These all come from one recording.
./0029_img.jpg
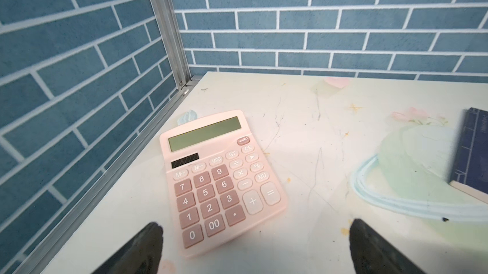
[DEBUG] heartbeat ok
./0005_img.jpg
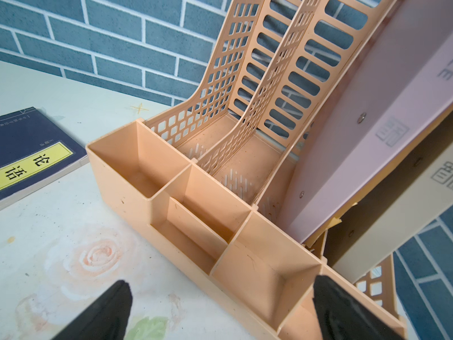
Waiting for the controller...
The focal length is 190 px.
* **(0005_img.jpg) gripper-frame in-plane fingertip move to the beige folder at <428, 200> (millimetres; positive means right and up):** [139, 18]
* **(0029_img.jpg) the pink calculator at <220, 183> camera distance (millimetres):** 212
